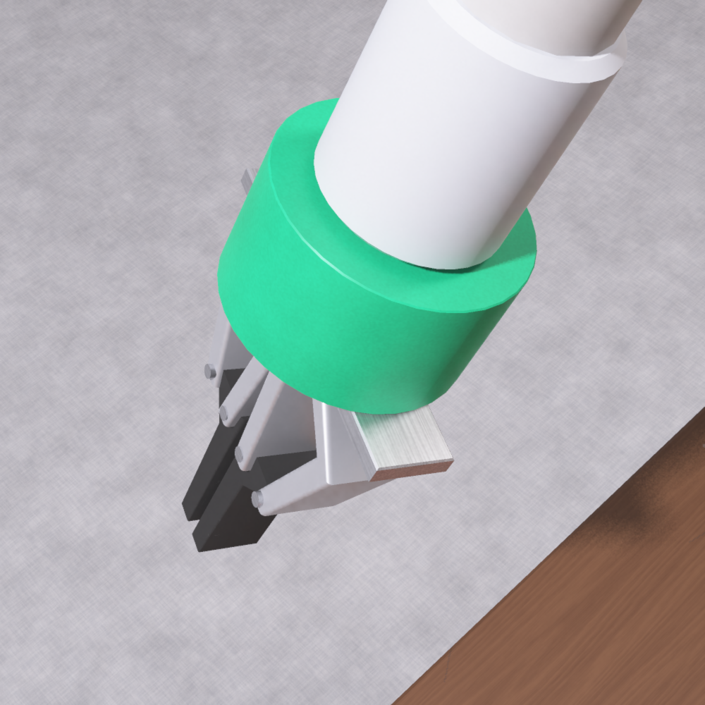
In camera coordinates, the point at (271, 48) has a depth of 2.1 metres.
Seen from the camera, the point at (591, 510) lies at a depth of 1.6 metres.
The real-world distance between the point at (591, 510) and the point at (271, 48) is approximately 1.0 metres.
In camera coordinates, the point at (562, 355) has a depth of 1.7 metres.
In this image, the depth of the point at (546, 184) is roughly 1.9 metres.
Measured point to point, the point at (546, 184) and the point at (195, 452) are 0.6 metres apart.
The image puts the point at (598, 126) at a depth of 1.9 metres.
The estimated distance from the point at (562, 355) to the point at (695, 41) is 0.6 metres.
